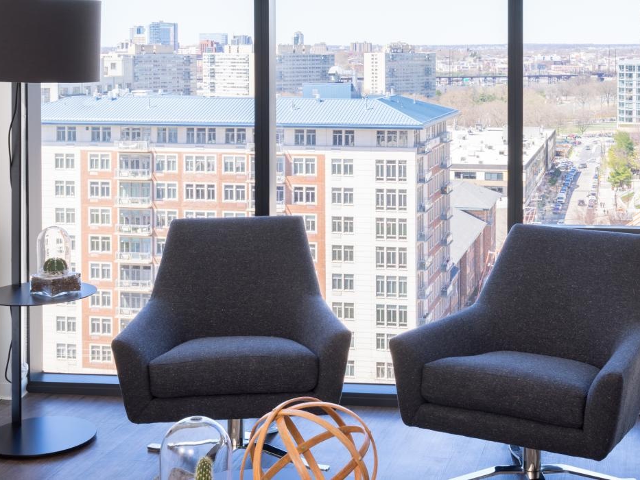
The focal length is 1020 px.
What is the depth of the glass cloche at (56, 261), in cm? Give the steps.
Opposite edges: (53, 226), (53, 297)
Actual span ≈ 26.5 cm
Apparent span = 297 − 226 = 71 px
Distance = focal length × actual span / apparent span = 1020 × 26.5 / 71 = 380.7 cm
